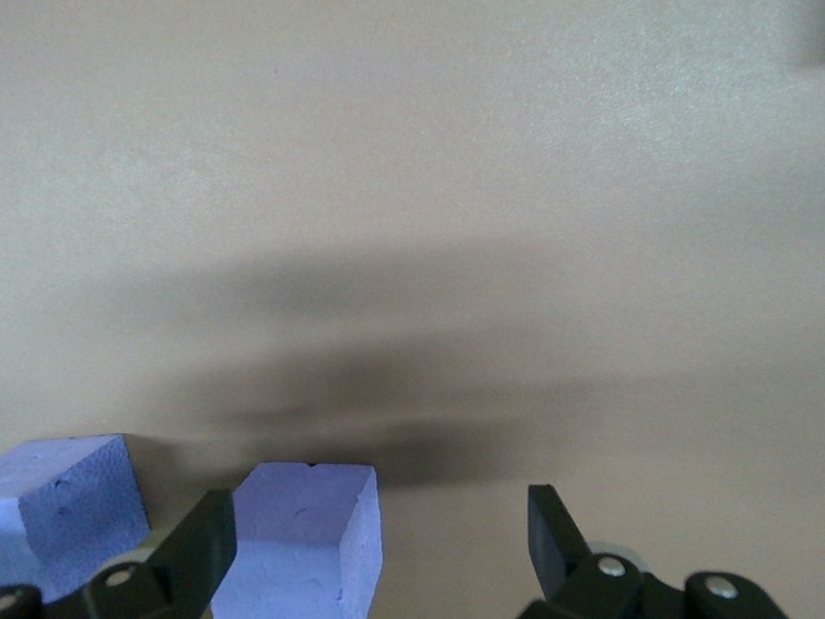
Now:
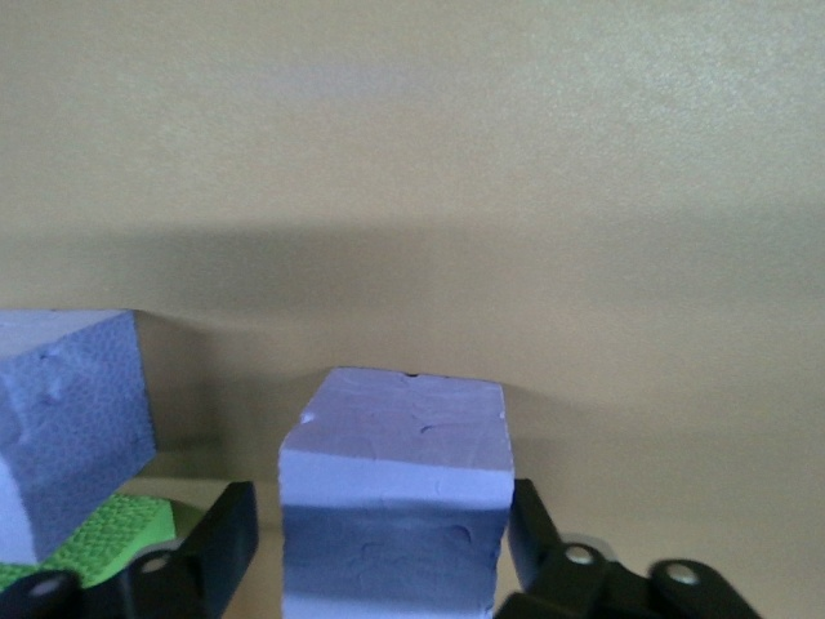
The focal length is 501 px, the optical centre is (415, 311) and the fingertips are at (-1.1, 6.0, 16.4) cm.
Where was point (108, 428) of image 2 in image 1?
[110, 520]
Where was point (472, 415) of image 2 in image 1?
[337, 498]
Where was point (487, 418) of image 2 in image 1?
[347, 499]
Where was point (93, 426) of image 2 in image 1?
[98, 521]
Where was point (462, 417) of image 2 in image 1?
[329, 500]
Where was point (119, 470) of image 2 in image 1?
[120, 548]
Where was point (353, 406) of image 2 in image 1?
[257, 497]
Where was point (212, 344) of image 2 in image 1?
[177, 452]
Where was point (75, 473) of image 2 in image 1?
[87, 556]
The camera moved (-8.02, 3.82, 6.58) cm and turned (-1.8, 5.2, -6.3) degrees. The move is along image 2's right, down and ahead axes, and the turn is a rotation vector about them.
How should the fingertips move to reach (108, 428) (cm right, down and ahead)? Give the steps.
Same point in image 1: (110, 520)
Lens distortion: small
With the camera's turn undone = (110, 520) rotated by (1.8, -5.2, 6.3) degrees = (26, 476)
Parallax in x = 26 - 108 = -82 px
Pixels from centre = 26 - 415 = -389 px
Depth = (focal length * move right - pixels from centre * move ahead) / parallax = (501 * (-8.02) - (-389) * 6.58) / (-82) = (-4018.02 - (-2559.62)) / (-82) = -1458.4 / (-82) = 17.8 cm
Right of the camera = (x - centre x) * depth / focal length = (108 - 415) * 17.8 / 501 = -10.9 cm
Down from the camera = (y - centre y) * depth / focal length = (428 - 311) * 17.8 / 501 = 4.2 cm
From the fingertips = (right, down, depth) - fingertips = (-10.9, 4.2, 17.8) - (-1.1, 6.0, 16.4) = (-9.8, -1.8, 1.4) cm
If I closed now, would that point be between the fingertips? no
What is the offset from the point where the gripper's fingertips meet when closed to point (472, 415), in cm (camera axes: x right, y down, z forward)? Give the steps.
Same point in image 1: (337, 498)
Lens distortion: small
With the camera's turn undone = (337, 498) rotated by (1.8, -5.2, 6.3) degrees = (271, 472)
Parallax in x = 271 - 472 = -201 px
Pixels from centre = 271 - 415 = -144 px
Depth = (focal length * move right - pixels from centre * move ahead) / parallax = (501 * (-8.02) - (-144) * 6.58) / (-201) = (-4018.02 - (-947.52)) / (-201) = -3070.5 / (-201) = 15.3 cm
Right of the camera = (x - centre x) * depth / focal length = (472 - 415) * 15.3 / 501 = 1.7 cm
Down from the camera = (y - centre y) * depth / focal length = (415 - 311) * 15.3 / 501 = 3.2 cm
From the fingertips = (right, down, depth) - fingertips = (1.7, 3.2, 15.3) - (-1.1, 6.0, 16.4) = (2.8, -2.8, -1.1) cm
If I closed now, would that point be between the fingertips? no
